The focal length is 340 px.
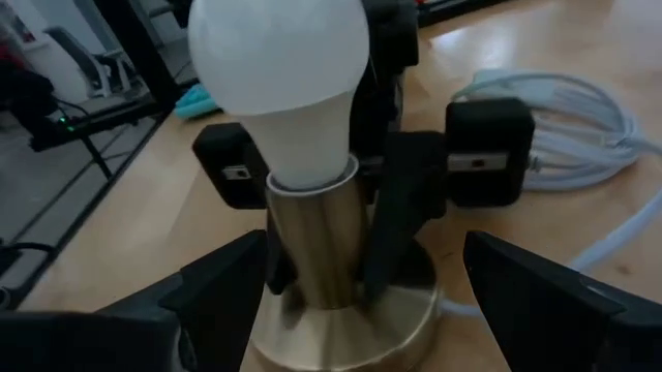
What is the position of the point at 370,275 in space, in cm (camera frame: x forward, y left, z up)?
(13.6, -1.5, -3.6)

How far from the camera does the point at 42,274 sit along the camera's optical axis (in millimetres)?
287

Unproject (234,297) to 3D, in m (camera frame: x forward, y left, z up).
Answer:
(0.082, 0.024, -0.027)

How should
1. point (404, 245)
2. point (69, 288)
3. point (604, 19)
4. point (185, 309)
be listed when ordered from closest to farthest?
point (185, 309), point (404, 245), point (69, 288), point (604, 19)

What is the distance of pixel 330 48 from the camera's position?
95 mm

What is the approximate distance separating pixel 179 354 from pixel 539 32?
1.576 ft

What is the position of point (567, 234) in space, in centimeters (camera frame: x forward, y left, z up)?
(18.2, -12.8, -2.6)

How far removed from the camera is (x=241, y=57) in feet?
0.30

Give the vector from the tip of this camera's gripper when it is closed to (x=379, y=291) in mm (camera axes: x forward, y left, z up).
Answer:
(29, -8, -24)

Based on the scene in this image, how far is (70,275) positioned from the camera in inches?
10.82

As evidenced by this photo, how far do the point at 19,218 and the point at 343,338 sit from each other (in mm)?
2876

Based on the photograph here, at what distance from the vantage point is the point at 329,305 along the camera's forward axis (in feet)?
0.48

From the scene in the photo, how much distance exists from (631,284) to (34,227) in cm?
271.4

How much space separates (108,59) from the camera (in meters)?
2.75

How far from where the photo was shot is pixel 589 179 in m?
0.20

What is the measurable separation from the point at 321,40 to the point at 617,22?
1.406 feet

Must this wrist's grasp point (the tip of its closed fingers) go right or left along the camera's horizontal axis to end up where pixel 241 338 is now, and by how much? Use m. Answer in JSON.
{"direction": "left", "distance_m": 0.035}

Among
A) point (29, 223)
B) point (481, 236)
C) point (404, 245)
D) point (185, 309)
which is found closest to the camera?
point (185, 309)

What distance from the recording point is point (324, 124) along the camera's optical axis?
4.24 inches

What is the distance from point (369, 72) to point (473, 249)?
0.11 m

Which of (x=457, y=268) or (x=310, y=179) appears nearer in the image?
(x=310, y=179)

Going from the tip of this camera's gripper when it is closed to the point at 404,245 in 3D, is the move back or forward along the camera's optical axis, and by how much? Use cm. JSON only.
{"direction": "forward", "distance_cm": 3.9}

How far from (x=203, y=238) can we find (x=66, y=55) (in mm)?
3841

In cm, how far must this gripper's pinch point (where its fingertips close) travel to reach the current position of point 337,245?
2.4

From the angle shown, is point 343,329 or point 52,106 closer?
point 343,329

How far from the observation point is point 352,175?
0.410 feet

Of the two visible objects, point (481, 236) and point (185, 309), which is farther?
point (481, 236)
